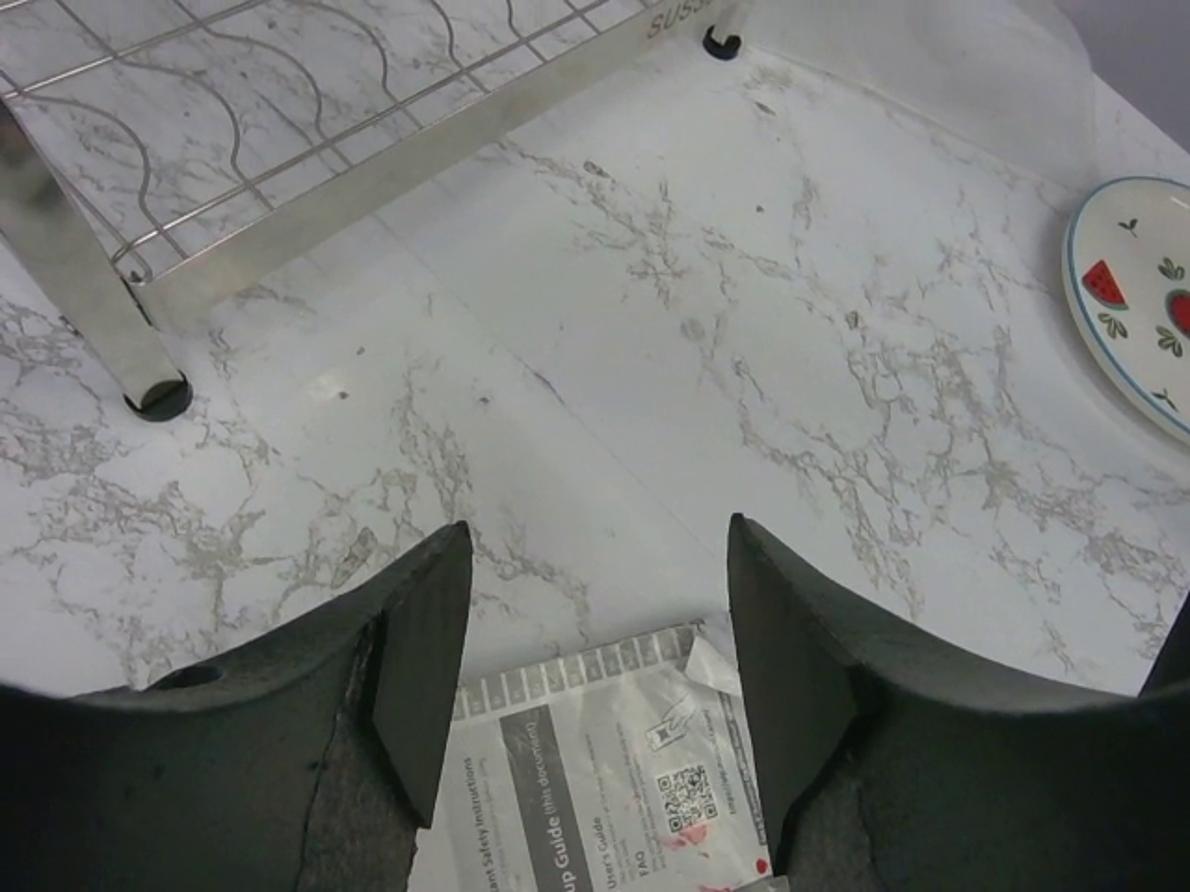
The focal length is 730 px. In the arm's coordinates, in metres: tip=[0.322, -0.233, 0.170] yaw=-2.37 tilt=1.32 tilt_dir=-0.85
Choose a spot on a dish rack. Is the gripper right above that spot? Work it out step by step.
Dish rack: pixel (192, 140)
Going straight down, the gripper lands at: (521, 660)
Error right in the image ≈ -0.169 m
Error up in the image ≈ 0.232 m
Image right, in the arm's axes = (cos(yaw), sin(yaw)) = (cos(-2.37), sin(-2.37)) = (-0.717, -0.697)
Image up, in the arm's axes = (-sin(yaw), cos(yaw)) = (0.697, -0.717)
Move = error right × image right + error up × image up = -0.169 × (-0.717, -0.697) + 0.232 × (0.697, -0.717) = (0.283, -0.049) m
Goal = tip + move = (0.322, -0.233) + (0.283, -0.049) = (0.605, -0.282) m
Length of the move = √(0.283² + (-0.049)²) = 0.287 m
Lined up (within 0.02 m)? 0.287 ≥ 0.02, so no
